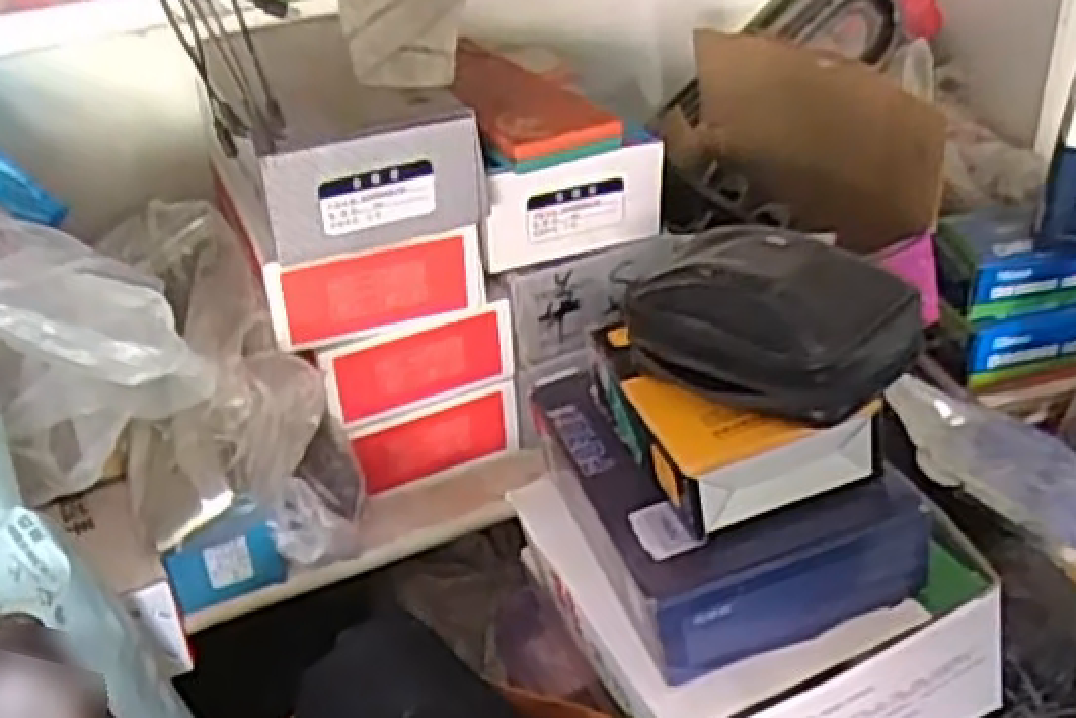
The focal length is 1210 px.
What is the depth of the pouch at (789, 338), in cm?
61.8
